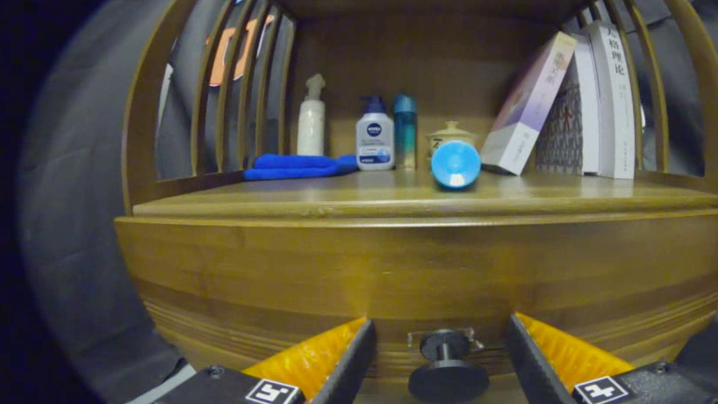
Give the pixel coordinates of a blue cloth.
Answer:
(296, 166)

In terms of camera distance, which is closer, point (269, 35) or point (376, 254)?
point (376, 254)

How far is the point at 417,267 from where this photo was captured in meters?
0.14

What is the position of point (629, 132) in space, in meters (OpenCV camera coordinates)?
(0.337, -0.114, 0.227)

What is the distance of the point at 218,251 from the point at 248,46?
1.359ft

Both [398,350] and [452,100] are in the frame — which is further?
[452,100]

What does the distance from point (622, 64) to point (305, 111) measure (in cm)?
55.8

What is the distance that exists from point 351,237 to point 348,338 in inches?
2.35

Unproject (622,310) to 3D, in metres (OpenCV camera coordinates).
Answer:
(0.165, 0.084, 0.109)

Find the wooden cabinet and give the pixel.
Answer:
(142, 110)

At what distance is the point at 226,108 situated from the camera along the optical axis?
1.206 feet

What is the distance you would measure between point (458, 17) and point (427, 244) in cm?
56.8

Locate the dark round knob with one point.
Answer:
[448,372]

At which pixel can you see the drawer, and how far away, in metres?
(432, 277), 0.134 metres

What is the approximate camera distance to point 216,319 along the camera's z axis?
0.18 metres

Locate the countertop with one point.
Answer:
(362, 193)

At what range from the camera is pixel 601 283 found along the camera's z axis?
111 mm

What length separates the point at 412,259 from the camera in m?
0.14

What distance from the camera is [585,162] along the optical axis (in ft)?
0.93

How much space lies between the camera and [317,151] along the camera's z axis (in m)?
0.53

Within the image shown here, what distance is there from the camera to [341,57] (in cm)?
54.4

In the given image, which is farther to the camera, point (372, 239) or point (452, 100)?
point (452, 100)
